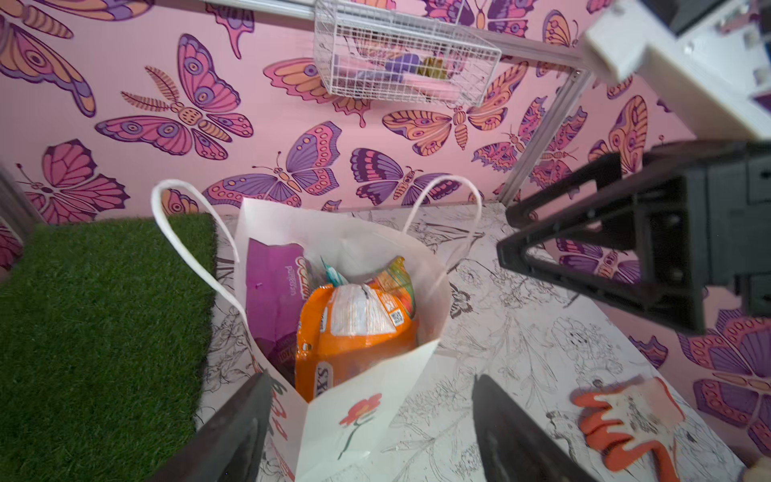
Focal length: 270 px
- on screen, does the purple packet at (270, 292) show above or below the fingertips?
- above
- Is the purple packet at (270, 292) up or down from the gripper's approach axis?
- down
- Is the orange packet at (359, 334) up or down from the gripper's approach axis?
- down
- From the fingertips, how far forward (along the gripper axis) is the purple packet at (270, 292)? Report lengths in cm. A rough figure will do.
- about 16 cm
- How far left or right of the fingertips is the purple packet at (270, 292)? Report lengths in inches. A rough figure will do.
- left 4 in
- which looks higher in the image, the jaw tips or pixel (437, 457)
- the jaw tips
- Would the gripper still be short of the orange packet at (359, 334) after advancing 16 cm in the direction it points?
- no
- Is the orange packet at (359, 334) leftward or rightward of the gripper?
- left
